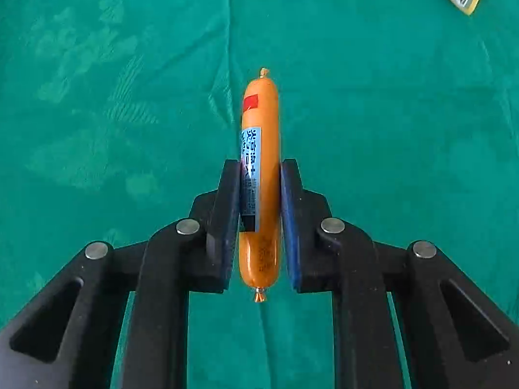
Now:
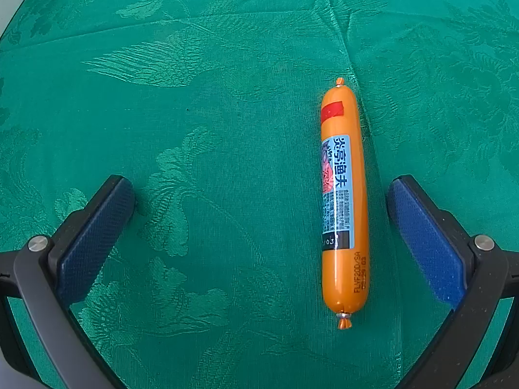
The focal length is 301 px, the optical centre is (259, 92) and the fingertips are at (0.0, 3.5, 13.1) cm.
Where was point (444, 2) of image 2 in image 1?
[366, 61]
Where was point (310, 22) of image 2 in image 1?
[206, 111]
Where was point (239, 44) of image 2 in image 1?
[138, 144]
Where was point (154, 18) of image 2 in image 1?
[65, 105]
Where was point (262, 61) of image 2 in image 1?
[158, 163]
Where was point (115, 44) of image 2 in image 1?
[36, 136]
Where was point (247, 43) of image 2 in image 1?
[145, 142]
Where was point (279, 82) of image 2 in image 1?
[173, 188]
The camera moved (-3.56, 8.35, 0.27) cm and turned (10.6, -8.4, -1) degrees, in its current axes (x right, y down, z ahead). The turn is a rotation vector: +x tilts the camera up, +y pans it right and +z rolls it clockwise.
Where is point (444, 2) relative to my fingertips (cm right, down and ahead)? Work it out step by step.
Match in image 1: (366, 61)
Lens distortion: too large to triangulate
Estimated depth ~ 18.7 cm
Right of the camera ~ 13.9 cm
Down from the camera ~ -6.7 cm
Offset = (right, down, depth) - fingertips = (13.9, -6.7, 18.7) - (0.0, 3.5, 13.1) = (13.9, -10.2, 5.6) cm
Is that point where the fingertips would close? no
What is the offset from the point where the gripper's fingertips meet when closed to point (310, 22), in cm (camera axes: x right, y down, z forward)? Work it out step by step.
Match in image 1: (206, 111)
Lens distortion: small
Corrected for the turn = (206, 111) rotated by (-10.6, 8.4, 1) degrees = (249, 167)
Disparity in y = 167 - 22 = 145 px
Pixels from centre = 167 - 92 = 75 px
Depth = (focal length * move down - pixels from centre * move ahead) / disparity = (301 * 8.35 - 75 * 0.27) / 145 = (2513.35 - 20.25) / 145 = 2493.1 / 145 = 17.2 cm
Right of the camera = (x - centre x) * depth / focal length = (310 - 259) * 17.2 / 301 = 2.9 cm
Down from the camera = (y - centre y) * depth / focal length = (22 - 92) * 17.2 / 301 = -4.0 cm
Offset = (right, down, depth) - fingertips = (2.9, -4.0, 17.2) - (0.0, 3.5, 13.1) = (2.9, -7.5, 4.1) cm
Is that point where the fingertips would close? no
